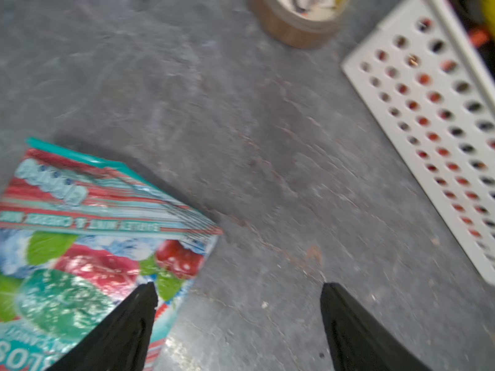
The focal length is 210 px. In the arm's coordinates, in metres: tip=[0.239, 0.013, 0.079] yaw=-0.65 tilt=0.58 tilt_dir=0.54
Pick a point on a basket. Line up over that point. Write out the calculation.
Basket: at (416, 71)
Where the gripper would land: (214, 254)
Error right in the image ≈ 0.134 m
Error up in the image ≈ 0.123 m
Image right, in the arm's axes = (cos(yaw), sin(yaw)) = (cos(-0.65), sin(-0.65)) = (0.796, -0.605)
Image up, in the arm's axes = (-sin(yaw), cos(yaw)) = (0.605, 0.796)
Move = error right · image right + error up · image up = 0.134 · (0.796, -0.605) + 0.123 · (0.605, 0.796) = (0.181, 0.017) m
Target = tip + move = (0.239, 0.013) + (0.181, 0.017) = (0.420, 0.030) m
Distance to move = √(0.181² + 0.017²) = 0.182 m
Lined up already (within 0.02 m)? 0.182 ≥ 0.02, so no
